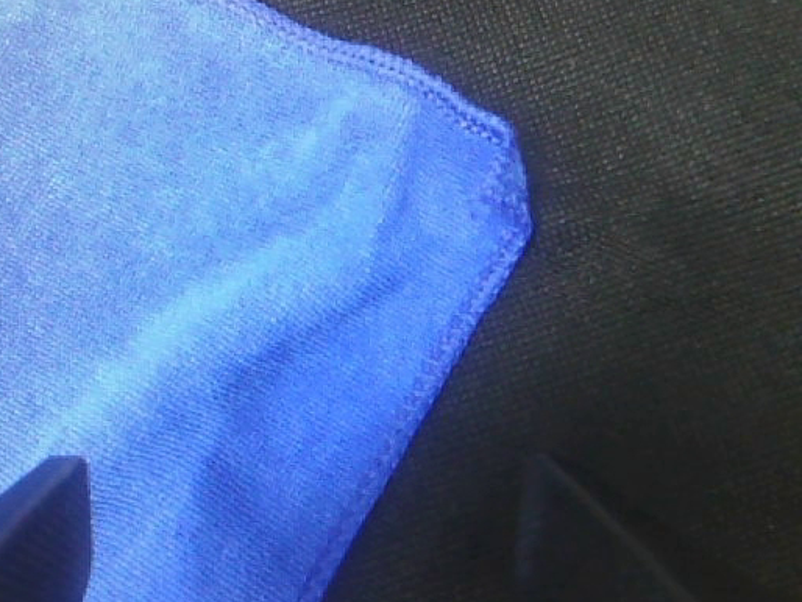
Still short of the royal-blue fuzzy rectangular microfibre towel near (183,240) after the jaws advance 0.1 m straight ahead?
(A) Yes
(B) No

(B) No

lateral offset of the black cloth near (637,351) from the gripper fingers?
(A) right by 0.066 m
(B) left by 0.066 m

(A) right by 0.066 m

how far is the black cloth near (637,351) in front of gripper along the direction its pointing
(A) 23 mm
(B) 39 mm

(B) 39 mm

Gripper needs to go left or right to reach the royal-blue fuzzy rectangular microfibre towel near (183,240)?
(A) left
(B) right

(A) left

